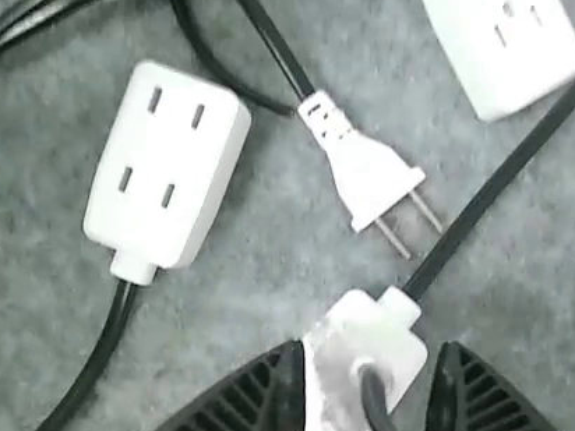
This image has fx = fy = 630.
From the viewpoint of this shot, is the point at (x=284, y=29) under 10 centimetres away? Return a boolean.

False

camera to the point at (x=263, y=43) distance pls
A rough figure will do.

About 20 centimetres.

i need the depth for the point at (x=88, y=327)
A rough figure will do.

About 19 centimetres.

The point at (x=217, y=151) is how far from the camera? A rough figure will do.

About 17 centimetres.

